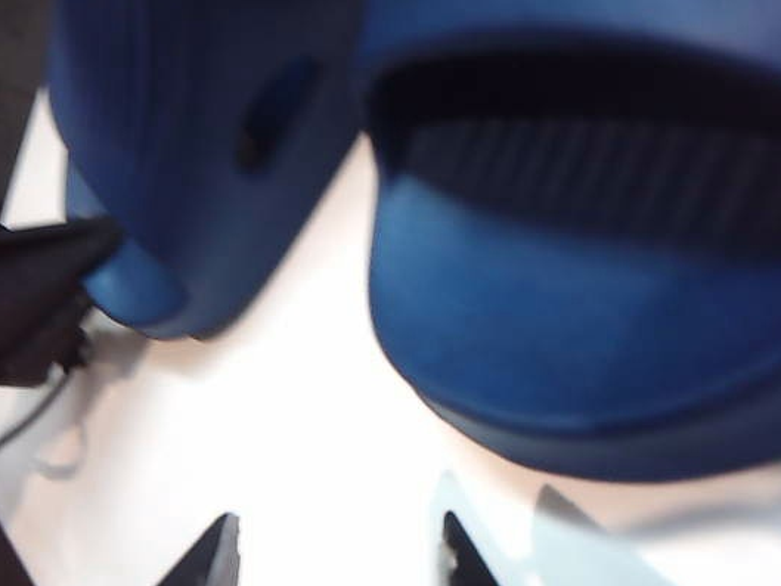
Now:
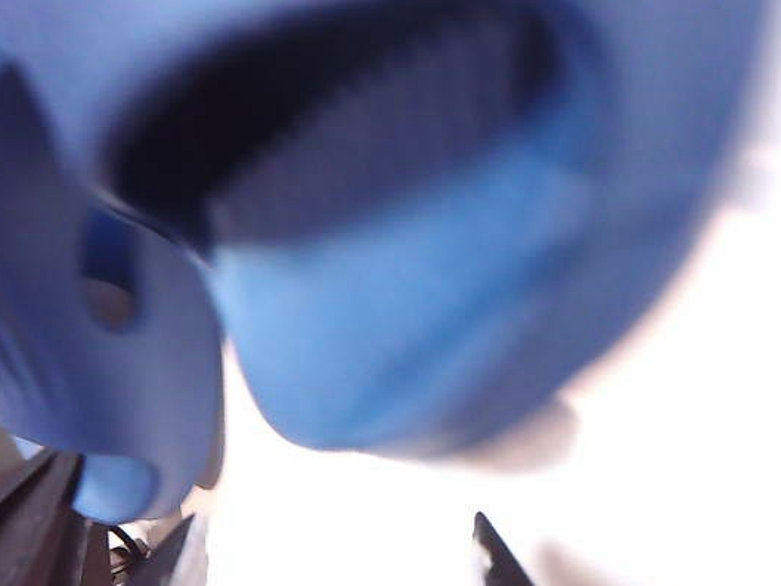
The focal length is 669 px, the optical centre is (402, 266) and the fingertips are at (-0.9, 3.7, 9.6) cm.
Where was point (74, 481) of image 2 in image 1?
[96, 262]
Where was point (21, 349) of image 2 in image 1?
[148, 121]
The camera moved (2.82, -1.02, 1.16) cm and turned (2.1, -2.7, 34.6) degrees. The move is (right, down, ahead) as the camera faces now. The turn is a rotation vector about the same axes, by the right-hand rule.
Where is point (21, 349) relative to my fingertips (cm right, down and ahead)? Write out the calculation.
In image 1: (148, 121)
Lens distortion: small
Without the rotation = (148, 121) rotated by (-2.1, 2.7, -34.6) degrees = (153, 304)
Disparity in x = 153 - 21 = 132 px
Pixels from centre = 153 - 402 = -249 px
Depth = (focal length * move right - pixels from centre * move ahead) / disparity = (669 * 2.82 - (-249) * 1.16) / 132 = (1886.58 - (-288.84)) / 132 = 2175.42 / 132 = 16.5 cm
Right of the camera = (x - centre x) * depth / focal length = (21 - 402) * 16.5 / 669 = -9.4 cm
Down from the camera = (y - centre y) * depth / focal length = (349 - 266) * 16.5 / 669 = 2.0 cm
From the fingertips = (right, down, depth) - fingertips = (-9.4, 2.0, 16.5) - (-0.9, 3.7, 9.6) = (-8.5, -1.7, 6.9) cm
Between the fingers? no
